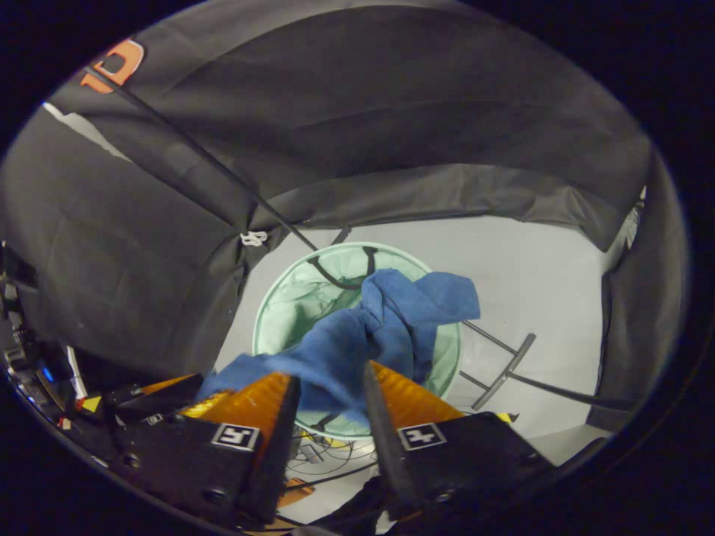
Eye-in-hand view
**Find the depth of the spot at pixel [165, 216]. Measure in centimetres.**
Approximately 66.3 centimetres.

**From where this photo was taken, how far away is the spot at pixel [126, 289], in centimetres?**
Approximately 60.1 centimetres.

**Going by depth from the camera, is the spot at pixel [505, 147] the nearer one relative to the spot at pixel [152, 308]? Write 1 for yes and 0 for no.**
1

